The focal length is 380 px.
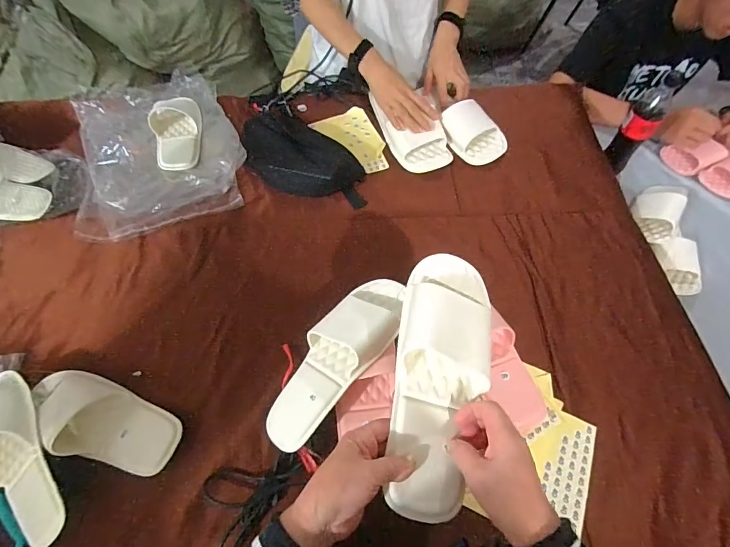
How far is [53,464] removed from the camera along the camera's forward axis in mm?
475

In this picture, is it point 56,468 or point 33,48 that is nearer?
point 56,468

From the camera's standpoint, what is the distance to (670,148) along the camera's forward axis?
3.041 ft

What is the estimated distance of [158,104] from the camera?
0.827 meters

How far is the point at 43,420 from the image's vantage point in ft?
1.633

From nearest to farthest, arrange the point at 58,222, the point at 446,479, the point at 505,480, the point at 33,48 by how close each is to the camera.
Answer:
the point at 505,480 < the point at 446,479 < the point at 58,222 < the point at 33,48

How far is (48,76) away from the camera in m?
1.422

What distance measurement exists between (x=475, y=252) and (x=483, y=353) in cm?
32.2

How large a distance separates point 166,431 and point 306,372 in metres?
0.199

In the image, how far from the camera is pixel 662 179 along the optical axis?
35.61 inches

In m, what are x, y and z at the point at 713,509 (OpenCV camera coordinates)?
(0.440, 0.298, 0.478)

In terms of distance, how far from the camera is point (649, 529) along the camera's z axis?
18.56 inches

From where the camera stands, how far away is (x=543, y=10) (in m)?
2.141

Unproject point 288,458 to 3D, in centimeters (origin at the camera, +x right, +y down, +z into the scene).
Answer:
(-10.0, 24.0, 49.1)

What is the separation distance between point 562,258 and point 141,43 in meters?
1.753

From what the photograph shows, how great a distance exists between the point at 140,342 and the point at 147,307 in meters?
0.064

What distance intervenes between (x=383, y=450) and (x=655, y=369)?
45.6 cm

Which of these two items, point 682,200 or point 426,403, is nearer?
point 426,403

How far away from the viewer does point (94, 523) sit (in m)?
0.478

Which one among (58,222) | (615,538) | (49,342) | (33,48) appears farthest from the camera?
(33,48)

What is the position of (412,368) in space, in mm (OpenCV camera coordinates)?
(51, 103, 406)

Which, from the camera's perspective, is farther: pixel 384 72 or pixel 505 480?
pixel 384 72

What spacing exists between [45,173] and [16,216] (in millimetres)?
140
